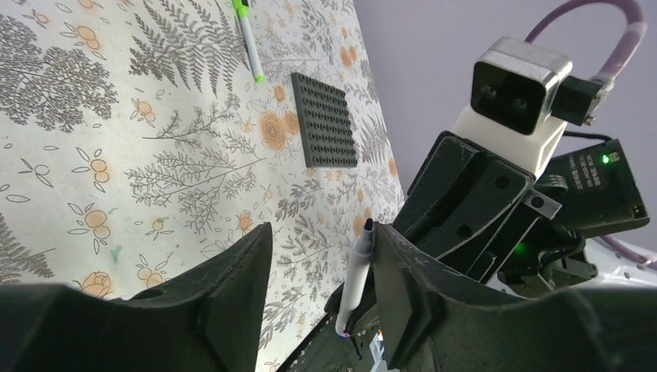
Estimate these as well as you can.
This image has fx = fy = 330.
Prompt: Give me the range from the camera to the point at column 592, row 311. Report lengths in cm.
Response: Around 3.3 cm.

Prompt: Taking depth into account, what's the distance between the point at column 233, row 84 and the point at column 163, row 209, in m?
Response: Around 0.156 m.

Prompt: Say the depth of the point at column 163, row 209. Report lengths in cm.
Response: Around 26.1 cm.

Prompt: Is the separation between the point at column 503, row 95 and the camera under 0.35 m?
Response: Yes.

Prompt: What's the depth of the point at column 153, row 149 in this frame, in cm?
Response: Around 26.2 cm.

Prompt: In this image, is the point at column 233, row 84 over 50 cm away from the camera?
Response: No.

